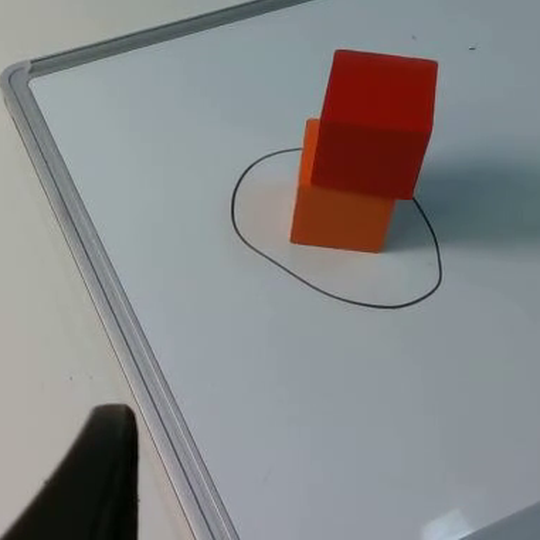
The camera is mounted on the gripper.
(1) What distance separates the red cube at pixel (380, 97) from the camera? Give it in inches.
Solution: ~16 inches
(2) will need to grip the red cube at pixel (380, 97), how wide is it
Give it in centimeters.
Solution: ~5 centimeters
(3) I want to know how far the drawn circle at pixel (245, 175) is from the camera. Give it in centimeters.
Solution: ~52 centimeters
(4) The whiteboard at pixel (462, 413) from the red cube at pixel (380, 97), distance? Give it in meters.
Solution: ~0.15 meters
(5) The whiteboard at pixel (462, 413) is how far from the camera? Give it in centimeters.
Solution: ~41 centimeters
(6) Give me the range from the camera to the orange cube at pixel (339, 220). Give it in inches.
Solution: ~18 inches
